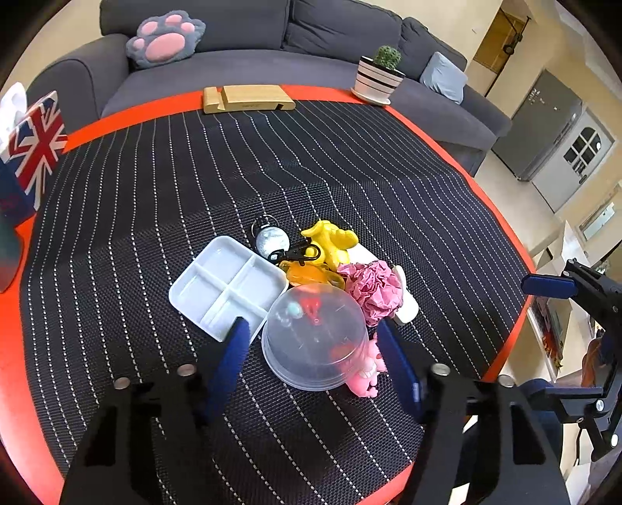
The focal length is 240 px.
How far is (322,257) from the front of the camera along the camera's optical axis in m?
0.16

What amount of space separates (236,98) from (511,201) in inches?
95.99

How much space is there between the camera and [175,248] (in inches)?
5.61

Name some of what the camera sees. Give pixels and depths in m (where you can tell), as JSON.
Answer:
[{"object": "pink toy", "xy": [365, 373], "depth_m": 0.122}, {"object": "keychain ball", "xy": [271, 238], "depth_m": 0.152}, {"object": "crumpled pink paper ball", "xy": [373, 289], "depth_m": 0.132}, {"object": "white compartment tray", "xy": [229, 283], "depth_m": 0.136}, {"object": "clear plastic dome", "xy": [315, 338]}, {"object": "yellow toy", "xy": [331, 241], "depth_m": 0.157}]

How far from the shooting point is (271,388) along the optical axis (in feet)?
0.39

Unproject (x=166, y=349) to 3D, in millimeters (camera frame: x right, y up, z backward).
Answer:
(-85, -50, -113)

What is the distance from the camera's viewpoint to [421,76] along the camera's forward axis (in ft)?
3.29

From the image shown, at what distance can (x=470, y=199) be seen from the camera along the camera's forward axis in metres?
0.30

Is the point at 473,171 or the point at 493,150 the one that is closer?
the point at 473,171

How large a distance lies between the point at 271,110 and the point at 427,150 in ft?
0.86

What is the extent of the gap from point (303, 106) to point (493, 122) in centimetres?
162.3

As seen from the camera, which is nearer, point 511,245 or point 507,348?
point 507,348

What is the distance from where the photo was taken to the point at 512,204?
1.60 meters

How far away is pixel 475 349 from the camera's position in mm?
165

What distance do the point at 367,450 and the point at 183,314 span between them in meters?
0.14

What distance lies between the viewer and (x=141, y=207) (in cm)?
15.3

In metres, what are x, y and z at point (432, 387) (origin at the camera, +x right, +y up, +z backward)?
(0.041, -0.043, -0.067)

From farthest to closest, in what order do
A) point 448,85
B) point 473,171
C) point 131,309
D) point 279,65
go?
1. point 473,171
2. point 448,85
3. point 279,65
4. point 131,309
